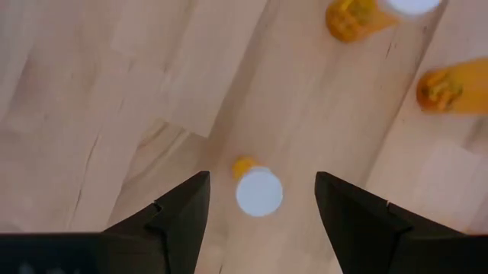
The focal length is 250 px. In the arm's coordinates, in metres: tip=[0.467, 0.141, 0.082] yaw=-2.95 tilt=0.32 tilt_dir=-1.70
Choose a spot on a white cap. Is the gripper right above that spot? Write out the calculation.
White cap: at (260, 189)
Going straight down, the gripper lands at: (257, 170)
Offset right in the image: about 0.002 m
Offset up in the image: about -0.011 m
Image right, in the arm's axes = (cos(yaw), sin(yaw)) = (cos(-2.95), sin(-2.95)) = (-0.982, -0.190)
Image up, in the arm's axes = (-sin(yaw), cos(yaw)) = (0.190, -0.982)
Move = offset right * image right + offset up * image up = 0.002 * (-0.982, -0.190) + (-0.011) * (0.190, -0.982) = (-0.004, 0.010) m
Goal = tip + move = (0.467, 0.141) + (-0.004, 0.010) = (0.463, 0.151) m
Distance to move = sqrt((-0.004)^2 + 0.010^2) = 0.011 m
Lined up (within 0.02 m)? 0.011 < 0.02, so yes
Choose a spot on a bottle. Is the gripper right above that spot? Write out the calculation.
Bottle: at (453, 86)
Going straight down, the gripper lands at: (257, 170)
Offset right in the image: about 0.153 m
Offset up in the image: about 0.056 m
Image right, in the arm's axes = (cos(yaw), sin(yaw)) = (cos(-2.95), sin(-2.95)) = (-0.982, -0.190)
Image up, in the arm's axes = (-sin(yaw), cos(yaw)) = (0.190, -0.982)
Move = offset right * image right + offset up * image up = 0.153 * (-0.982, -0.190) + 0.056 * (0.190, -0.982) = (-0.140, -0.084) m
Goal = tip + move = (0.467, 0.141) + (-0.140, -0.084) = (0.327, 0.057) m
Distance to move = sqrt((-0.140)^2 + (-0.084)^2) = 0.163 m
Lined up (within 0.02 m)? 0.163 >= 0.02, so no
